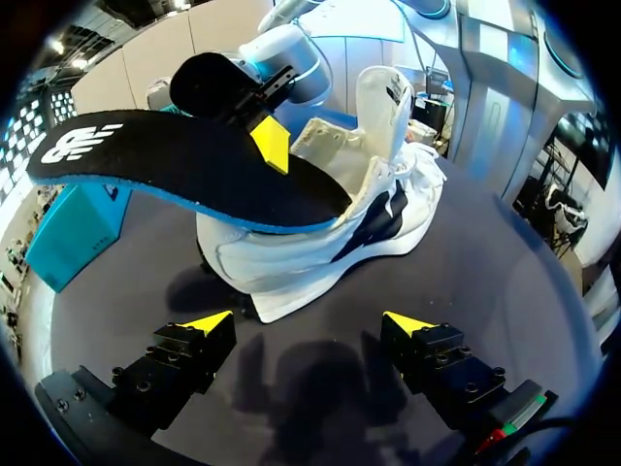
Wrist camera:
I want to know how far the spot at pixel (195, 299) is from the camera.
19 centimeters.
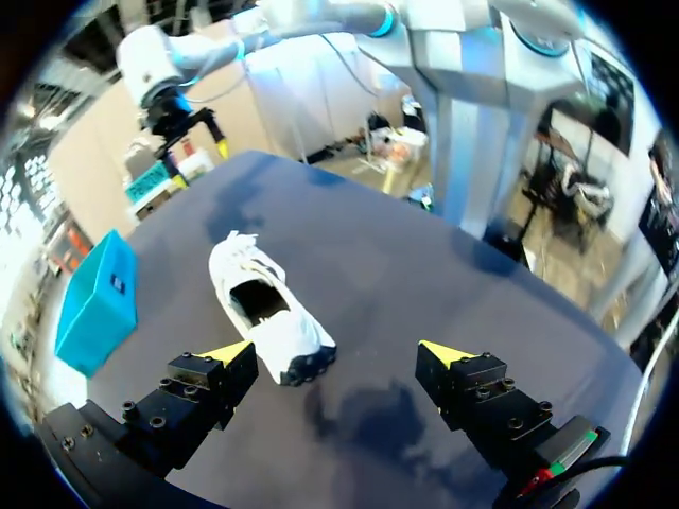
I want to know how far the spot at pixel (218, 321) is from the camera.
33 centimeters.
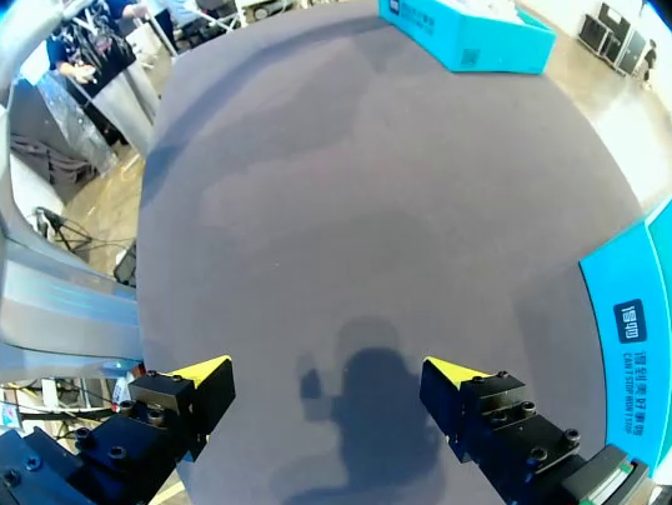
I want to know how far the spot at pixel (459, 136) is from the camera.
34 centimeters.
